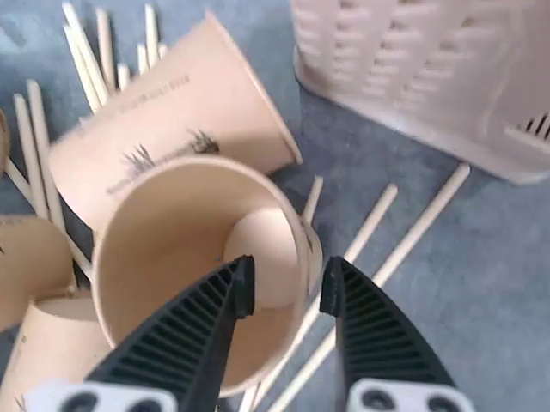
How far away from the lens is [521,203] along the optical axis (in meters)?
0.20

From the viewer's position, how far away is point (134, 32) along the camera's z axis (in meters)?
0.22

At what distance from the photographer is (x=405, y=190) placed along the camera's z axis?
0.668 ft

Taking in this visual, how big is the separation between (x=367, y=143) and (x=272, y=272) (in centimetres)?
8.5

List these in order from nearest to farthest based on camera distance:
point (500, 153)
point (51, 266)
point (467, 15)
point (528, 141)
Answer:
point (467, 15) < point (528, 141) < point (500, 153) < point (51, 266)

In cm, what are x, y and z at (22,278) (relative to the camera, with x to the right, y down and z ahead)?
(-12.0, 3.3, 17.9)

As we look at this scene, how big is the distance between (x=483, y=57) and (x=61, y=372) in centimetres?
18.2

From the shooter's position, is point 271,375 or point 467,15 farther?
point 271,375

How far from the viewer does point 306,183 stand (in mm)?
208

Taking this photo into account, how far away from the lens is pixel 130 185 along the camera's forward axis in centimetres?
13.1

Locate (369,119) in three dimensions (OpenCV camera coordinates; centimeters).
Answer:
(4.5, -4.6, 20.5)

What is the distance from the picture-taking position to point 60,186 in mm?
152

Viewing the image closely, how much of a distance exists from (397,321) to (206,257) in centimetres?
11.5

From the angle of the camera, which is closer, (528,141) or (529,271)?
(528,141)

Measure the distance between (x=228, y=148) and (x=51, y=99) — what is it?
137 mm

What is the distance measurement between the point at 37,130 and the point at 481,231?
24.8 centimetres

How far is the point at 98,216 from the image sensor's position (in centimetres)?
15.1

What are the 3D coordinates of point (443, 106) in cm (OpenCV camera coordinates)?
(6.1, -3.8, 14.8)

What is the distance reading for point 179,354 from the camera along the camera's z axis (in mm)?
87

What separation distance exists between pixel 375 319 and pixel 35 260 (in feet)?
0.56

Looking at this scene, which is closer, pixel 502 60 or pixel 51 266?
pixel 502 60

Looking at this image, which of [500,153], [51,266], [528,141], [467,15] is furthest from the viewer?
[51,266]

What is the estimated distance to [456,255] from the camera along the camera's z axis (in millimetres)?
201
